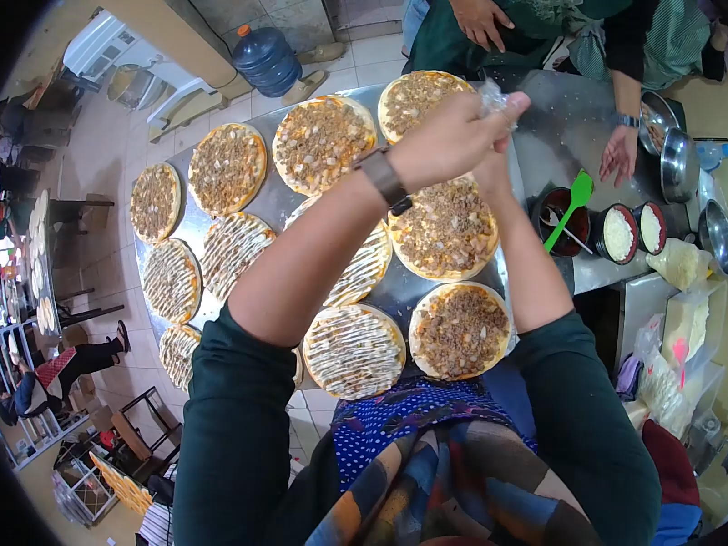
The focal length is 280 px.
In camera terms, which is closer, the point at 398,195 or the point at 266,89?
the point at 398,195

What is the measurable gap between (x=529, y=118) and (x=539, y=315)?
1.612 ft

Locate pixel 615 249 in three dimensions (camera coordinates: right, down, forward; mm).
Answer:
(571, -52, 441)

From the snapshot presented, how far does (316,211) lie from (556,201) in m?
0.554

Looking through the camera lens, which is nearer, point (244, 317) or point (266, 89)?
point (244, 317)

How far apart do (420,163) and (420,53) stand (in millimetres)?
606

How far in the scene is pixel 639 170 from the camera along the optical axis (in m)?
0.464

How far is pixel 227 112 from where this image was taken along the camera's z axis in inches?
50.63

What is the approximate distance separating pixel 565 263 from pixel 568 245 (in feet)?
0.144

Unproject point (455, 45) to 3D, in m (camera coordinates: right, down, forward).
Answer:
(0.192, -0.518, 0.448)

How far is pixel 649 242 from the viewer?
413mm

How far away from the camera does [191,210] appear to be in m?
0.544

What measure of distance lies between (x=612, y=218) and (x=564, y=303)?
391 mm

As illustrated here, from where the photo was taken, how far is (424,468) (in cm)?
17.4

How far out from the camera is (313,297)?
0.218 metres

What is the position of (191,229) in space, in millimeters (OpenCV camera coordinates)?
(-402, -98, 550)

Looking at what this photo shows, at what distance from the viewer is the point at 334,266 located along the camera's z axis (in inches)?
8.27

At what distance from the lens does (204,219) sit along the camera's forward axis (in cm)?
54.0

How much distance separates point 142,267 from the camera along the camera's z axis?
0.566m

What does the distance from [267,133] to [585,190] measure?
26.54 inches
